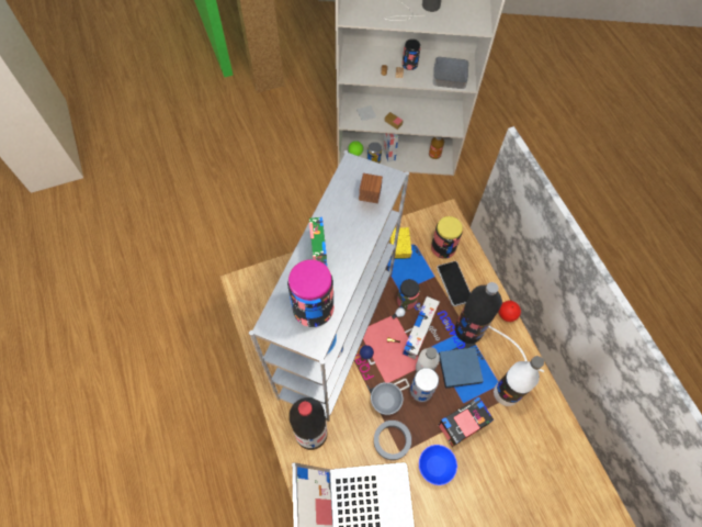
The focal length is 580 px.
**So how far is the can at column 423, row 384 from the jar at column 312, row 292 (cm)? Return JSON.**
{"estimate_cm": 63}

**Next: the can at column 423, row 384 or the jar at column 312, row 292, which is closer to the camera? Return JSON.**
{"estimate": "jar"}

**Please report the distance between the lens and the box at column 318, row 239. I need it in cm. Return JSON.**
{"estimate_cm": 118}

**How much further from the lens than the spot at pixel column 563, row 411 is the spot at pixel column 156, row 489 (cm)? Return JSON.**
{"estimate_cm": 53}

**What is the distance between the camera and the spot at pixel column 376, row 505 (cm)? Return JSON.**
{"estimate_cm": 151}

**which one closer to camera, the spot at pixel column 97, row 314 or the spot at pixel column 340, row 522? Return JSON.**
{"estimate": "spot at pixel column 340, row 522"}

